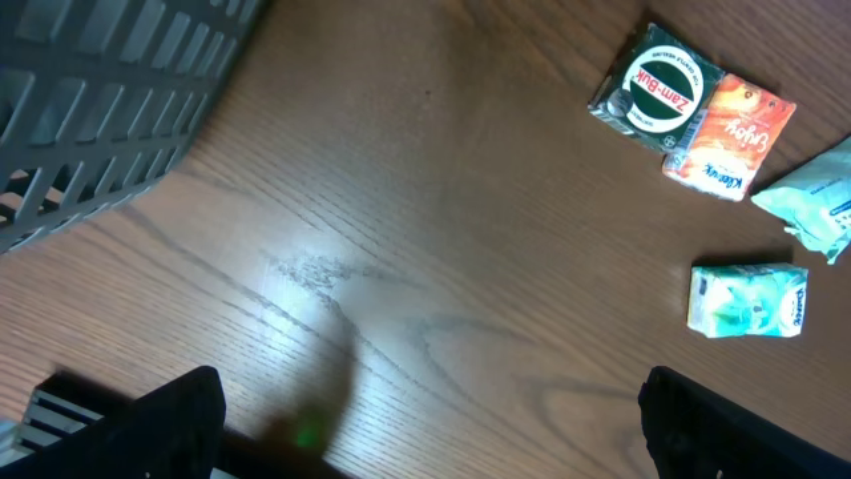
- Between the green Zam-Buk box seen at (652, 99) and the green tissue pack seen at (749, 298), what's the distance? Answer in a sentence.
- The real-world distance between the green Zam-Buk box seen at (652, 99) and the green tissue pack seen at (749, 298) is approximately 0.167 metres.
- Quick check: width of the green tissue pack seen at (749, 298)? Answer in a sentence.
- The width of the green tissue pack seen at (749, 298) is 0.051 metres.
- please estimate depth for the green tissue pack seen at (749, 298)
Answer in a sentence.
- The distance from the camera to the green tissue pack seen at (749, 298) is 0.318 metres.
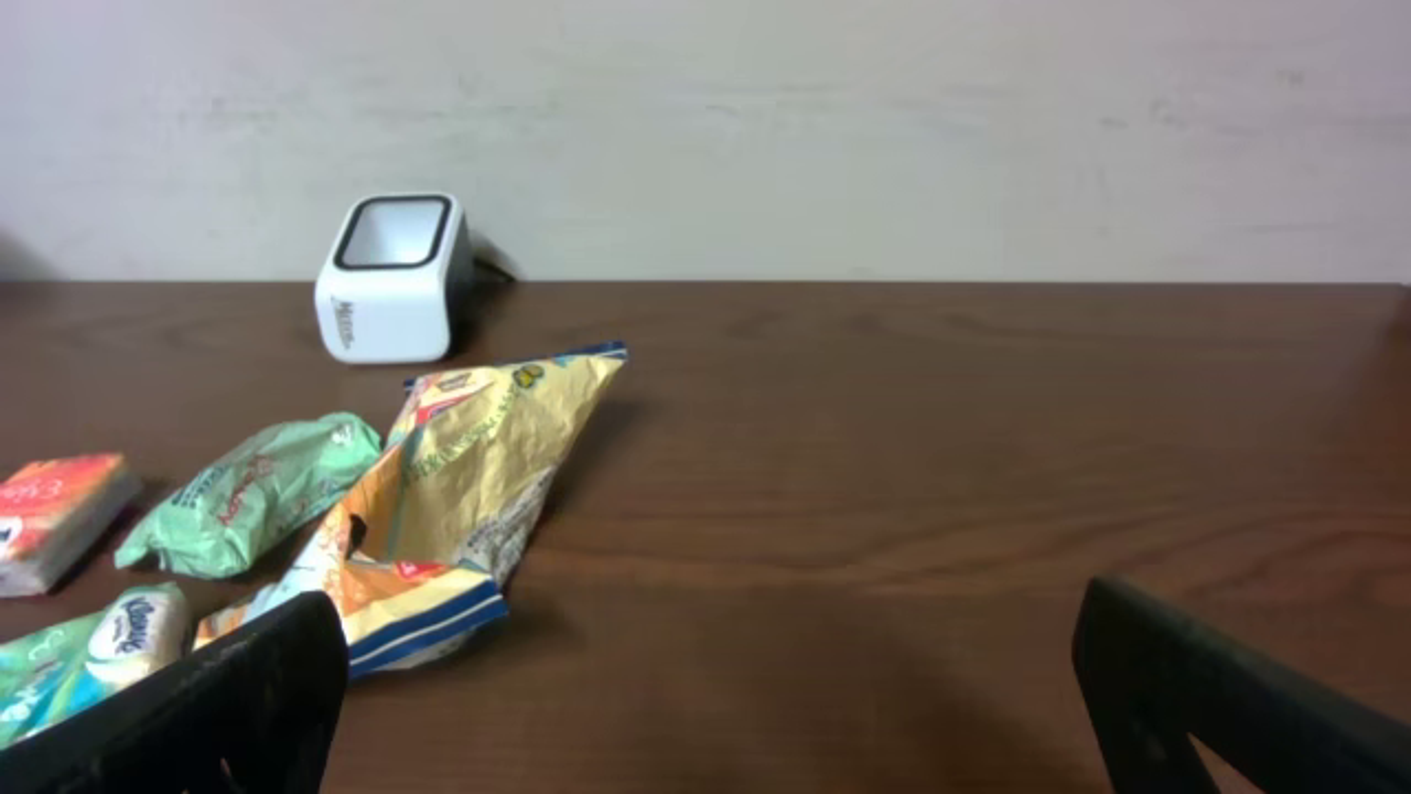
- Quick check: width of the snack bag seen at (276, 481)? Answer in a sentence.
- The width of the snack bag seen at (276, 481) is 0.047 metres.
- please estimate depth for the snack bag seen at (276, 481)
Answer in a sentence.
- The distance from the camera to the snack bag seen at (276, 481) is 0.343 metres.
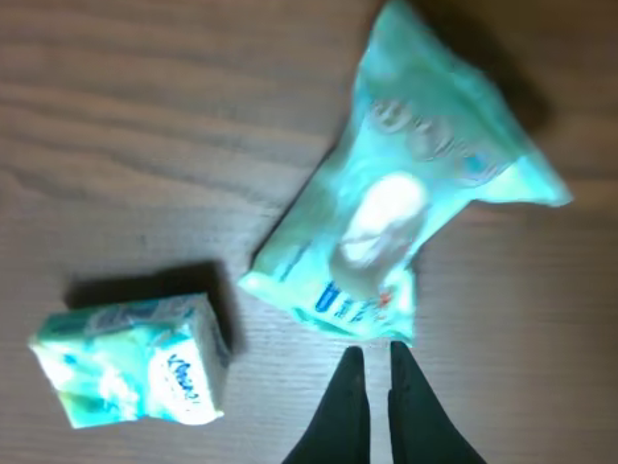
- Quick check: width of the teal packet seen at (134, 357)? Answer in a sentence.
- The width of the teal packet seen at (134, 357) is 0.050 metres.
- please estimate depth for the teal packet seen at (134, 357)
Answer in a sentence.
- The distance from the camera to the teal packet seen at (134, 357) is 0.171 metres.
